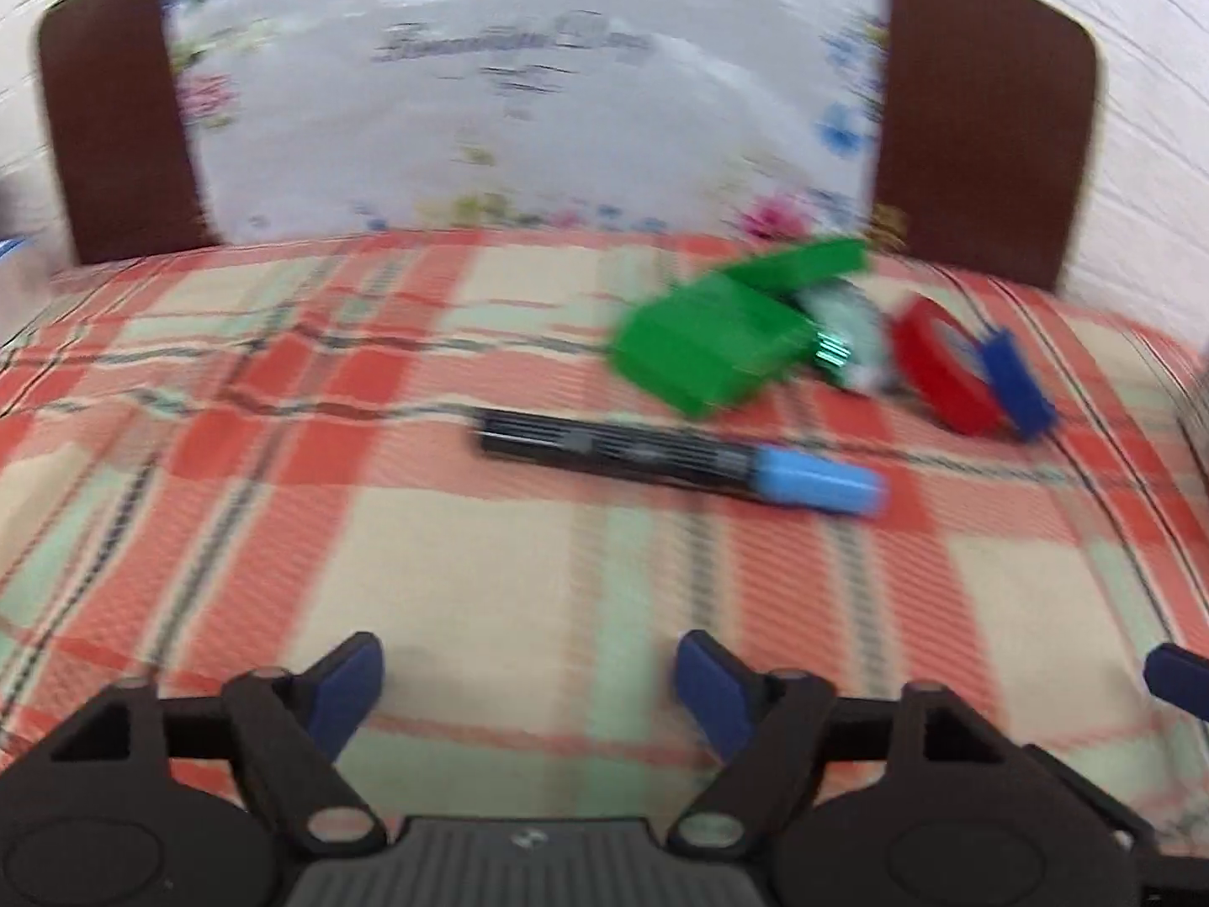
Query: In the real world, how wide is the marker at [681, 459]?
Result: 1.7 centimetres
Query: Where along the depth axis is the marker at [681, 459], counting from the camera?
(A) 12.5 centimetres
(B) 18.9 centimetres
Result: B
